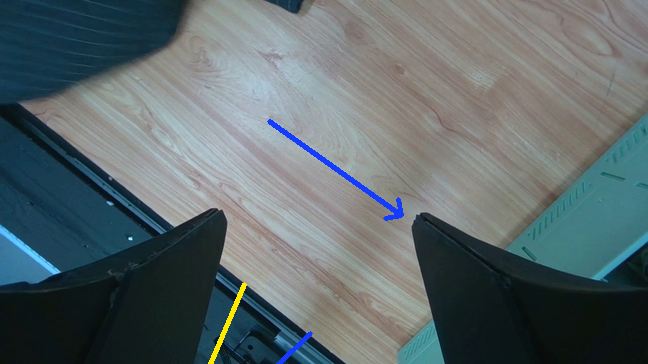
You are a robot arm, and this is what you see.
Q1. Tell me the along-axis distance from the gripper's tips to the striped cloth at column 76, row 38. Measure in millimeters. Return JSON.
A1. {"answer_mm": 208}

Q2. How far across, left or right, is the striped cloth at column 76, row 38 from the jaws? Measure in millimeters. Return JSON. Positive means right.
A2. {"right_mm": -223}

